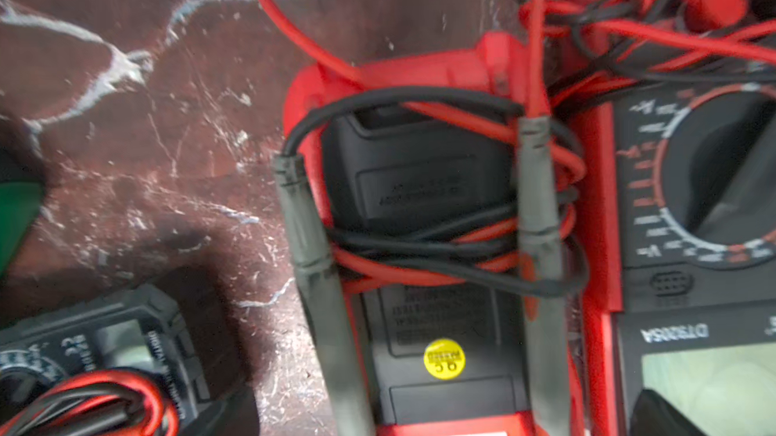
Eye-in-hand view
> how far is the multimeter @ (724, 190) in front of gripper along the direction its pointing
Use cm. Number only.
4.3
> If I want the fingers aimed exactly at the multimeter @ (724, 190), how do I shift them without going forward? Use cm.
right 8.5, up 3.4
